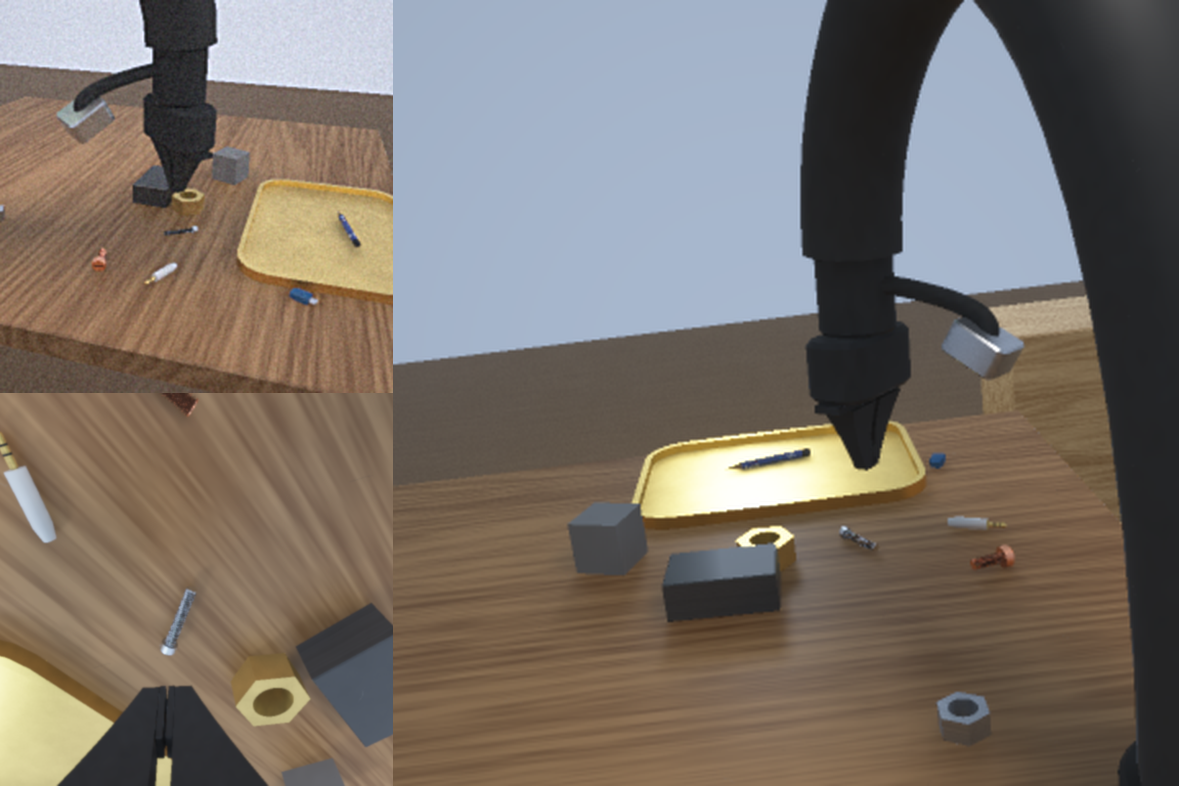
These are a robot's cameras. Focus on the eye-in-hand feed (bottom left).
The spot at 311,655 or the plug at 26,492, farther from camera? The spot at 311,655 lies farther out.
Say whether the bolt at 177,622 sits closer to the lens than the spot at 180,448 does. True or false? false
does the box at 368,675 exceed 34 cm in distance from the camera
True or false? false
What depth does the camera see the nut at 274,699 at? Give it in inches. Approximately 8.4 in.
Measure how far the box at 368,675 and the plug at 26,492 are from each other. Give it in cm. Estimated: 18.7 cm.
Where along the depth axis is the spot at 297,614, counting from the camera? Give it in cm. Roughly 19.1 cm.
